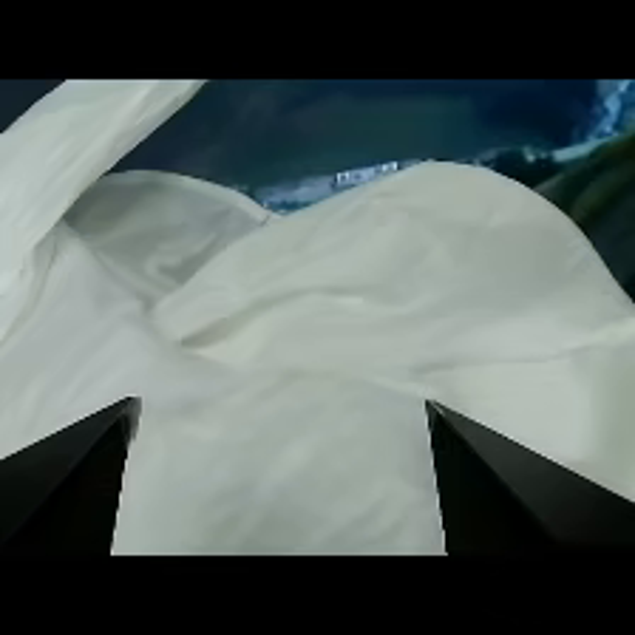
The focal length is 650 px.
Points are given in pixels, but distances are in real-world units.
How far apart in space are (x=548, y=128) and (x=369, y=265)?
0.340 feet

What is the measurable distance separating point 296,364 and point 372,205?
0.297 feet

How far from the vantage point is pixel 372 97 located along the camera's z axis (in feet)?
1.06

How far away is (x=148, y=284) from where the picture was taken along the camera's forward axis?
37.7cm

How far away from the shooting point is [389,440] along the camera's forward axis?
1.024 feet

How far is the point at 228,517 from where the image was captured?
314 millimetres

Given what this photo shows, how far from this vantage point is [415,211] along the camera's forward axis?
1.080ft

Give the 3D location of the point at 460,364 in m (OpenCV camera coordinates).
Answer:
(0.090, 0.006, 0.316)

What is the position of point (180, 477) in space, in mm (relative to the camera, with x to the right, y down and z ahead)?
(-47, 62, 321)

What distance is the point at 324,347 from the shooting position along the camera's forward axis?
0.33 metres

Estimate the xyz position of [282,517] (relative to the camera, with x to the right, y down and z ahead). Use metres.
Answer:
(0.003, 0.080, 0.312)

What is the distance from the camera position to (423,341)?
0.32 metres

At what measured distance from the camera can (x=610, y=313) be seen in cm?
30.4

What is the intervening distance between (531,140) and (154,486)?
0.25m

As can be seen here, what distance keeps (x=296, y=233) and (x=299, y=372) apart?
0.244ft

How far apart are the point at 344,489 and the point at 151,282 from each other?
16.4 cm

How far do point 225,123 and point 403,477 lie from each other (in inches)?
8.20

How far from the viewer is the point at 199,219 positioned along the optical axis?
1.238ft
